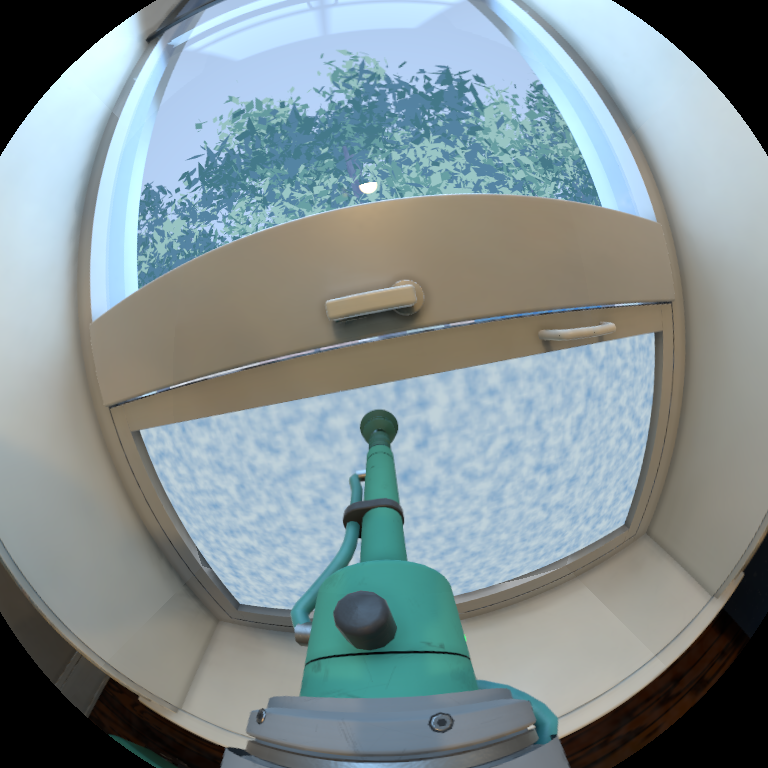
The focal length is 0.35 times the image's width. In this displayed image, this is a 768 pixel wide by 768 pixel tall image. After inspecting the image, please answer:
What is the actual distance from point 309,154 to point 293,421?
167.70 inches

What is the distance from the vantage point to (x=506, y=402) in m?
0.239

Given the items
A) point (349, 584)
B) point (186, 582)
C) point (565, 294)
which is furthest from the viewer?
point (186, 582)

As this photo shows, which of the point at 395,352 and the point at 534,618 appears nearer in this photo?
the point at 395,352

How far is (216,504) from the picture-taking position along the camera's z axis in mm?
257

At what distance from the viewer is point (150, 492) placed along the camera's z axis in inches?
9.38

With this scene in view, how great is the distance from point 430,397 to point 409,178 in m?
5.389

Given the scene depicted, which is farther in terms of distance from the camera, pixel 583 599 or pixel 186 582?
pixel 186 582

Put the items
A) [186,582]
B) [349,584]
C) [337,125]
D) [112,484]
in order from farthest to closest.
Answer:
[337,125], [186,582], [112,484], [349,584]

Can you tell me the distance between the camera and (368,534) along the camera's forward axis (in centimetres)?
9.3

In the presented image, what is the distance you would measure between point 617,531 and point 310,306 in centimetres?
56.3

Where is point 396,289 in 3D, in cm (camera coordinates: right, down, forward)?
(0.8, -6.3, 17.3)

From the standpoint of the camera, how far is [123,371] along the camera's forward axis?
0.650ft

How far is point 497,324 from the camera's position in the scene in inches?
8.18

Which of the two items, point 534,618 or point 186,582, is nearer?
point 534,618

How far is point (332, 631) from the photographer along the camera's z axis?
4.3 cm

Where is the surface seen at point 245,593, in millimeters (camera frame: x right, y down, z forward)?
(-220, 333, 296)

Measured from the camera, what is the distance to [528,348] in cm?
21.2

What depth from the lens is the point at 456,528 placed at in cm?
26.8

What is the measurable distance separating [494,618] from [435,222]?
0.518 metres

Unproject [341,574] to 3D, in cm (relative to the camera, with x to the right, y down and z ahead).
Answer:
(-1.2, 5.4, 6.2)

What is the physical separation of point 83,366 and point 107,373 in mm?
83

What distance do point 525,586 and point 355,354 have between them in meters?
0.410
